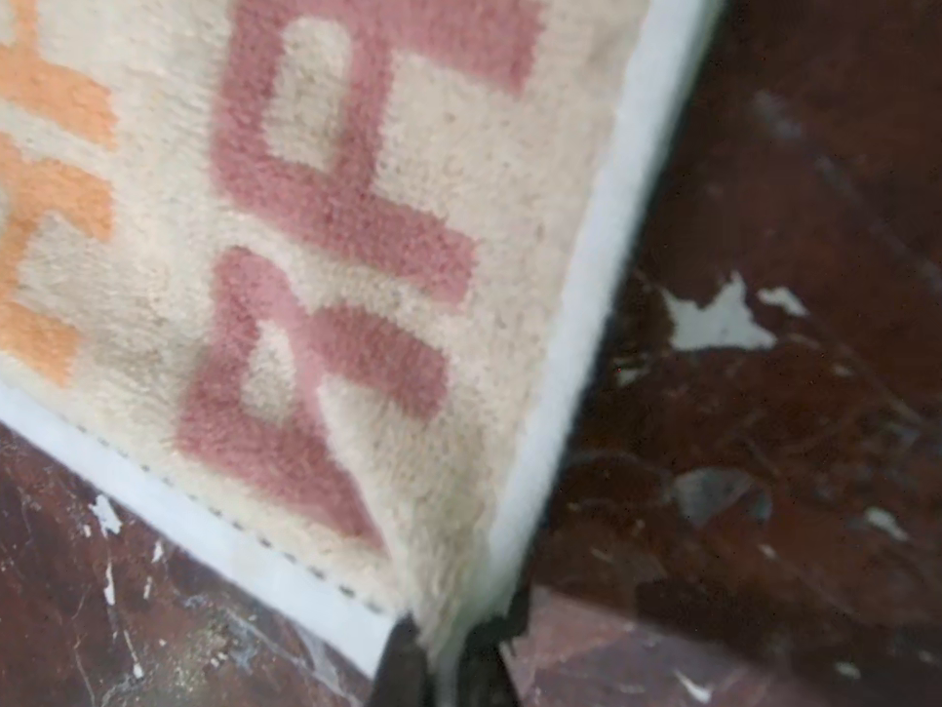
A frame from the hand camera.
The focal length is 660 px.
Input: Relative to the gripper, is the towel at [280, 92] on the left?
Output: yep
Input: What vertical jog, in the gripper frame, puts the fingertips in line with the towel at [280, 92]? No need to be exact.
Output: up: 3 inches
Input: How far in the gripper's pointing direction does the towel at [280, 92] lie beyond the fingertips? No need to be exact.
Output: 1 inch
